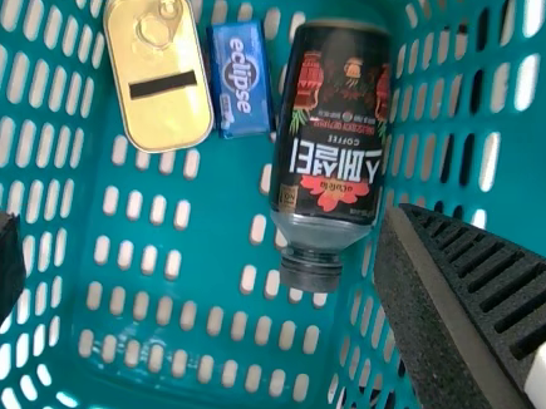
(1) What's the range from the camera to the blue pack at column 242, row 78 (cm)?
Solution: about 32.3 centimeters
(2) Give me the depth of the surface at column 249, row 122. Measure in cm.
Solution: about 32.5 centimeters
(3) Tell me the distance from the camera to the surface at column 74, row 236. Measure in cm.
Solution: about 33.8 centimeters
